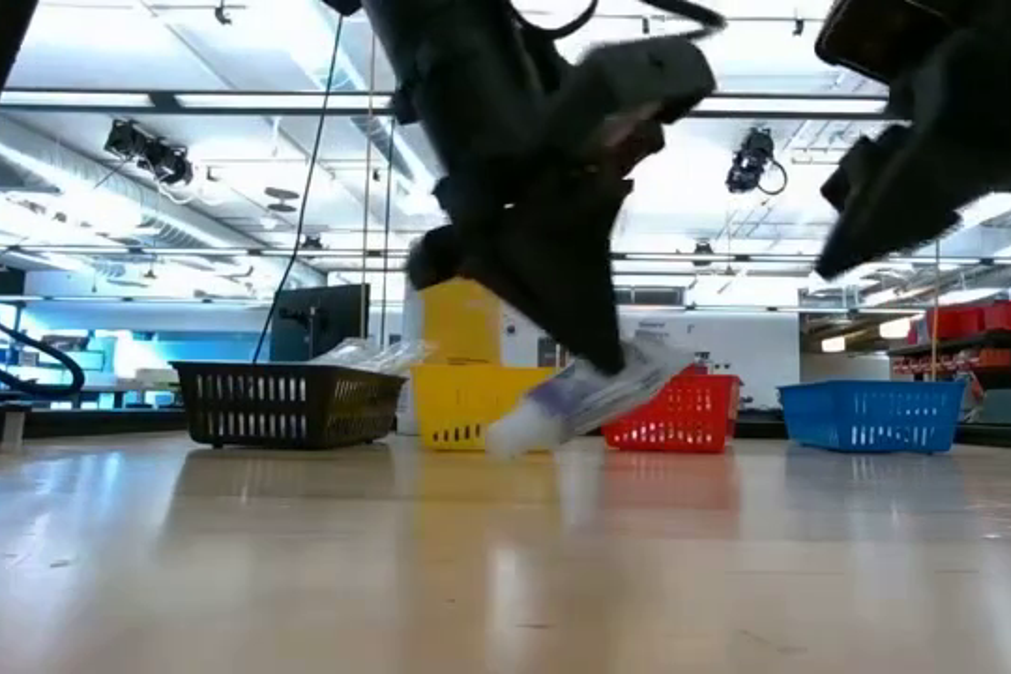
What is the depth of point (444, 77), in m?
0.236
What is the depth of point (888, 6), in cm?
25.3
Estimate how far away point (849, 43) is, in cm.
27.8
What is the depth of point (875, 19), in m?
0.261
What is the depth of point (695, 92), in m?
0.212
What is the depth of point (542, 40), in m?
0.258
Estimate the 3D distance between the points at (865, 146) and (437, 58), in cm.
19.4
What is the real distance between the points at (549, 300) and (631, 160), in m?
0.104
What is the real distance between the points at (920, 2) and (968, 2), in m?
0.018
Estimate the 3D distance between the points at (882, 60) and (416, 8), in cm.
20.6
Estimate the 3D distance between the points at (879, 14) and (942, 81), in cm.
5.8
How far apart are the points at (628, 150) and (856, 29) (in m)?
0.112
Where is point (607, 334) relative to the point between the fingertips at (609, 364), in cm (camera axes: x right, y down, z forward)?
-0.1, -1.3, -0.7
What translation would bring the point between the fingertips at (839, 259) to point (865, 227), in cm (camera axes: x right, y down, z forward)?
0.2, -0.9, -1.9
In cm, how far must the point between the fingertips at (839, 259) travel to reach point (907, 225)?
2.8
